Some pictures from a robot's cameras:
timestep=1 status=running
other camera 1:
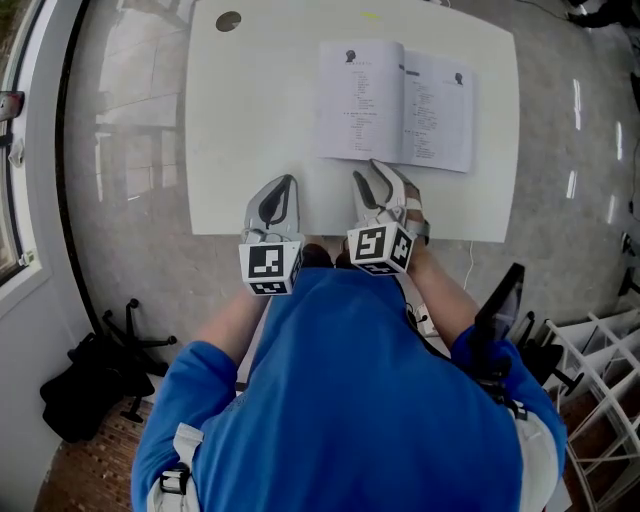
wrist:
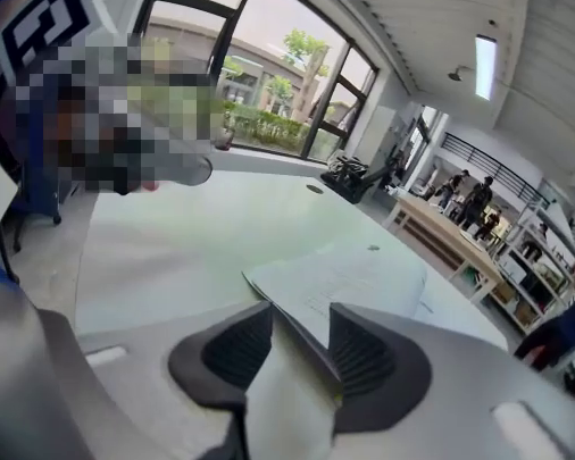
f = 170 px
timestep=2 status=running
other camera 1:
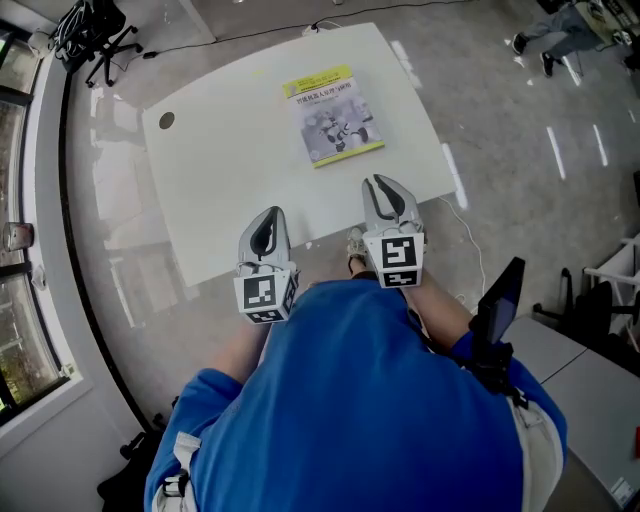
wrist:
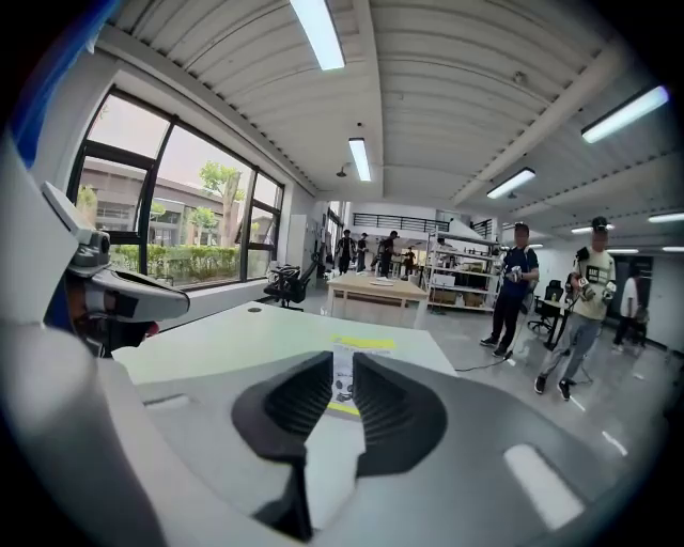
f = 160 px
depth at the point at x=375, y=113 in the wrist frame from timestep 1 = 8.2 ft
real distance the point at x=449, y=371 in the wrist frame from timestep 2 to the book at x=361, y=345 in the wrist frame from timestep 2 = 0.8 ft
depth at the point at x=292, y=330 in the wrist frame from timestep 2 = 1.7 ft
